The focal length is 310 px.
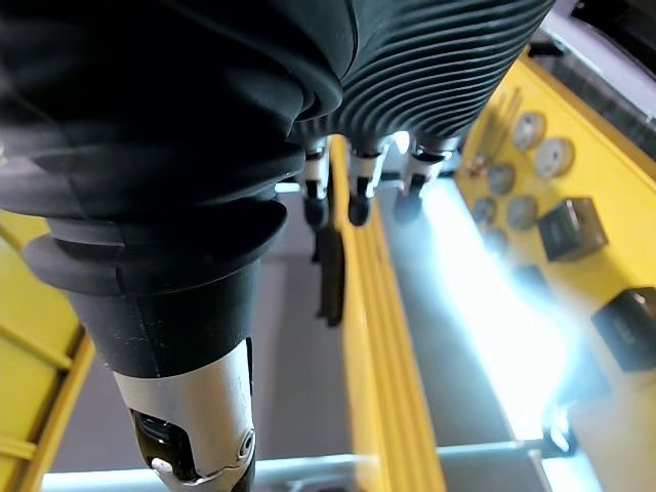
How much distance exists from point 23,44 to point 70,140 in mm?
13

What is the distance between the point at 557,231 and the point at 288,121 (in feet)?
2.35

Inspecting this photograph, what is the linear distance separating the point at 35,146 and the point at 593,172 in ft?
2.43

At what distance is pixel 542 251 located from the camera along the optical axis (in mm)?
662

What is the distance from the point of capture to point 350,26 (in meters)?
0.06

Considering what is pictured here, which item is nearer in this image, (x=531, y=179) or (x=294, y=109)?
(x=294, y=109)

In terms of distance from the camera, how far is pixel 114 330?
0.221 feet

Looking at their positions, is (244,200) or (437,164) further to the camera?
(437,164)

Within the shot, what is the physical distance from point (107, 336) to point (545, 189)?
0.80 m

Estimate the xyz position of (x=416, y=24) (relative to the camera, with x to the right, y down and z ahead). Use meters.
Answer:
(0.021, -0.050, 0.067)

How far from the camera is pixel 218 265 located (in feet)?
0.20

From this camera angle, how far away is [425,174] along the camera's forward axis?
5.89 inches

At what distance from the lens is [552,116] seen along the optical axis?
0.63 meters

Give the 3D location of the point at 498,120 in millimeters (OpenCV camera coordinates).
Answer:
(450, -347, 779)

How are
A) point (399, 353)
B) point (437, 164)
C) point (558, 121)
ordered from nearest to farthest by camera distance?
point (437, 164)
point (399, 353)
point (558, 121)

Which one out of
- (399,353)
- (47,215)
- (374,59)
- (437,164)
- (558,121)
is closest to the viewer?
(47,215)

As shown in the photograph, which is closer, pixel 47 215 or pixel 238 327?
pixel 47 215

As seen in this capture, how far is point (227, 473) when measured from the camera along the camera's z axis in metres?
0.11

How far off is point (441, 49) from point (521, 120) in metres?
0.81

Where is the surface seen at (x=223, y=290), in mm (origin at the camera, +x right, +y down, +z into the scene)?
(-21, 7, 68)

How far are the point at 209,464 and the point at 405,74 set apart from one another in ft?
0.43

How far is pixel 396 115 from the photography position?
0.10 metres

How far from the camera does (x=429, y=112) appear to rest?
0.10 metres
